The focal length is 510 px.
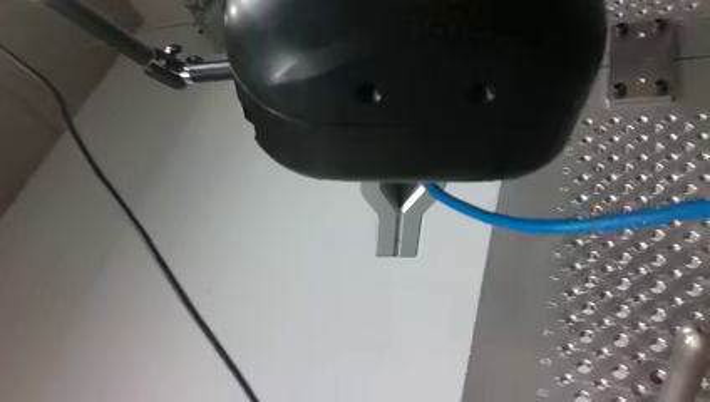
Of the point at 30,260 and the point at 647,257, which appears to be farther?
the point at 30,260

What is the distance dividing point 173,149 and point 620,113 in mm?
1713

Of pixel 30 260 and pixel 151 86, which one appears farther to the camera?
pixel 151 86

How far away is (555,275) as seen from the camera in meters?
0.360

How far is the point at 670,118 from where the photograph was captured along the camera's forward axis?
1.329 ft

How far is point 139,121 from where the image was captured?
2.079 metres

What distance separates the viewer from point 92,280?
1.550m

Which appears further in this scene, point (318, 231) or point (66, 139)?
point (66, 139)

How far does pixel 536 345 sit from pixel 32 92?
2408 millimetres

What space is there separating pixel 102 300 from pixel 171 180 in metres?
0.472

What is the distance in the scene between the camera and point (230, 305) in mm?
1351

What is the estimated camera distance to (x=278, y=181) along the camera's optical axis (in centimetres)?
159.3

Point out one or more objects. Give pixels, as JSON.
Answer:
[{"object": "cable", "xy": [570, 223]}]

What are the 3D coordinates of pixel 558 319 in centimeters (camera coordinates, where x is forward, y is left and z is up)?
(34.1, -13.2, -6.8)

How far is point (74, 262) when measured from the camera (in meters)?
1.641

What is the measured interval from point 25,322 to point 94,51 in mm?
1436

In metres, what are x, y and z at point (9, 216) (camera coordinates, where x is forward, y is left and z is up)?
(1.956, 1.349, 0.000)

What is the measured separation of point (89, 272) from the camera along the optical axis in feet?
5.195
